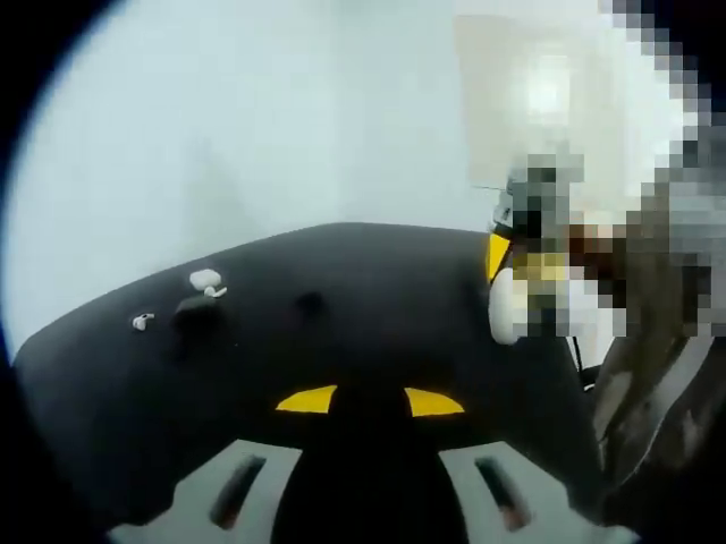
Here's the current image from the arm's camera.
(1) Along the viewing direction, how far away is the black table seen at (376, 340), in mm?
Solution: 180 mm
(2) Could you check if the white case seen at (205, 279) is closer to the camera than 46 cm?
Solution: yes
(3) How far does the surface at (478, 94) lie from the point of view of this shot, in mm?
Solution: 552 mm
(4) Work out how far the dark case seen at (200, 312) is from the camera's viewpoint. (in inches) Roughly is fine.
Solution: 9 in
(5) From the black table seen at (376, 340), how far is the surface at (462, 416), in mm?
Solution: 108 mm
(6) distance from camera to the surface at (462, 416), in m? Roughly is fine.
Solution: 0.08 m
